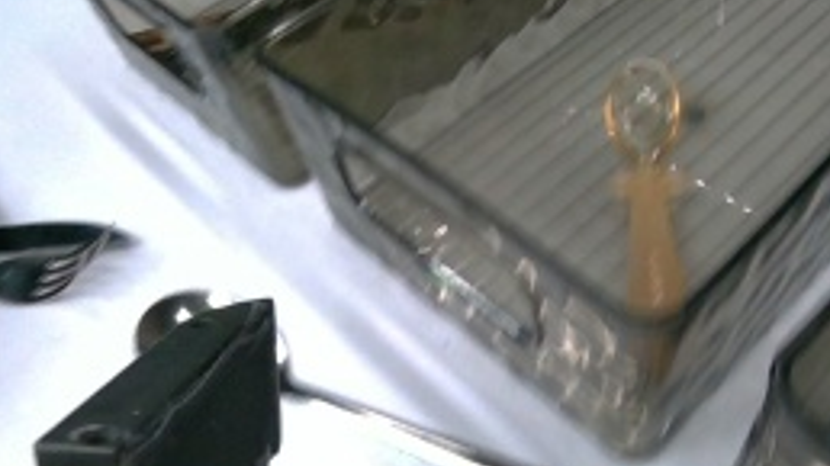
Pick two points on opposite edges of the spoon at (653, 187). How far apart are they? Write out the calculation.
Real size ≈ 2.2 cm
Opposite edges: (620, 188), (681, 187)
Size in pixels = sqrt((681 - 620)^2 + (188 - 187)^2) = 61 px
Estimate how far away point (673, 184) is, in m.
0.255
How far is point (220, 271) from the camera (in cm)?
26.3
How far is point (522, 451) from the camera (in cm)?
20.5
